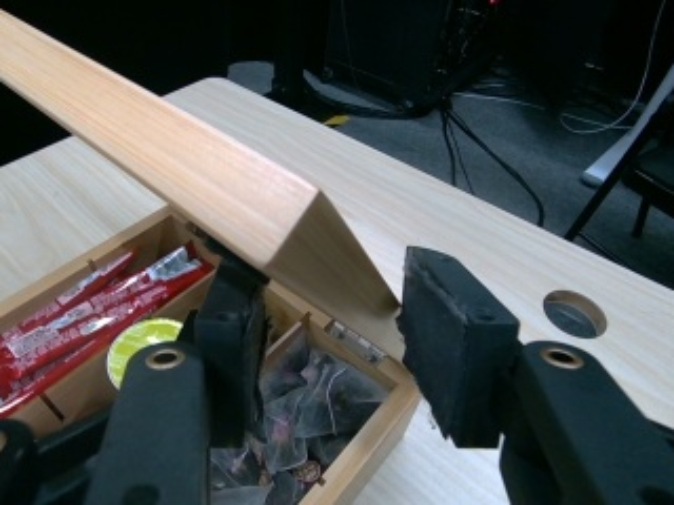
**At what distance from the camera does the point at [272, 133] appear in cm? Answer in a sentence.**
The z-distance from the camera to the point at [272, 133] is 55.7 cm.

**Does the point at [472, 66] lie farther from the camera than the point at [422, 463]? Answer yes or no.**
yes

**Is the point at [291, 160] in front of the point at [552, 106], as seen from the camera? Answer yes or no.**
yes

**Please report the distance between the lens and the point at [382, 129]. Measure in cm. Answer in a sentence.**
From where the picture was taken, the point at [382, 129] is about 175.4 cm away.

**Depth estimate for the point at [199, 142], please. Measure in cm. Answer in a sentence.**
The point at [199, 142] lies at roughly 7.0 cm from the camera.

